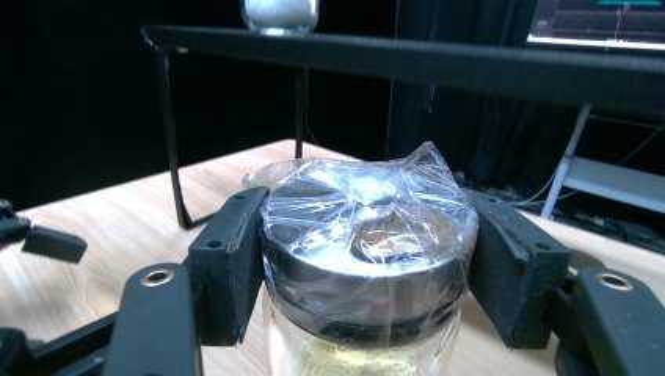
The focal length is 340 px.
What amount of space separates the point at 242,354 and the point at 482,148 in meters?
2.026

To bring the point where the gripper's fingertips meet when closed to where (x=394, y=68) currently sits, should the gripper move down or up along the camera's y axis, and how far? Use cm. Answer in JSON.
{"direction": "up", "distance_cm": 6.7}

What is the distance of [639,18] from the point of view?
1.302 metres

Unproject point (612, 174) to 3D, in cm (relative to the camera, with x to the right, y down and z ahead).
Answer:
(124.7, -5.8, 150.2)

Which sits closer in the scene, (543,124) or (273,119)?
(273,119)

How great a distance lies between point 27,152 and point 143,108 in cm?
32.7

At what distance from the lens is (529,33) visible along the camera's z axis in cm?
150.9

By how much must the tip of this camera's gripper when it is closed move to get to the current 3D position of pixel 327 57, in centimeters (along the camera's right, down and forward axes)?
(-1.2, -8.2, 8.4)

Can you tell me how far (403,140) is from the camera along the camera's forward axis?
159.1cm

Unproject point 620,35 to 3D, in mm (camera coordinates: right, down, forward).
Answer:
(1145, -606, 1344)

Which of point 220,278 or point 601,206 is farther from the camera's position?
point 601,206

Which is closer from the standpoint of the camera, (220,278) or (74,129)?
(220,278)

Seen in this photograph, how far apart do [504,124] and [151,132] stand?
69.11 inches

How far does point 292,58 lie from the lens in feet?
0.701

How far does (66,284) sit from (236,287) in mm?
333

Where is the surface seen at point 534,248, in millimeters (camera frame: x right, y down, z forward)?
(39, 12, 65)

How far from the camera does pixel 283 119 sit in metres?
1.598

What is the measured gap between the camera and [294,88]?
5.226 feet

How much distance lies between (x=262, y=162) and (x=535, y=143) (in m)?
1.737

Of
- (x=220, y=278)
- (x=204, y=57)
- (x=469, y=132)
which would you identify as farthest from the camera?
(x=469, y=132)

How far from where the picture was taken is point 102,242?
1.205ft

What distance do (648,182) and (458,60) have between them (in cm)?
181.6

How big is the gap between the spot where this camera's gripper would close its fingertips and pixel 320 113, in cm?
153.5

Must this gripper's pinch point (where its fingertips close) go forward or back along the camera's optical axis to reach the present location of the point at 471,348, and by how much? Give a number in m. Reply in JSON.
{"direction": "forward", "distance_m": 0.156}

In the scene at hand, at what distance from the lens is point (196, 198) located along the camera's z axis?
0.470 m

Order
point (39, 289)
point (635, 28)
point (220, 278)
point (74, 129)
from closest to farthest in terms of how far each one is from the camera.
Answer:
point (220, 278)
point (39, 289)
point (74, 129)
point (635, 28)

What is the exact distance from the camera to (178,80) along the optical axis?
3.762 feet
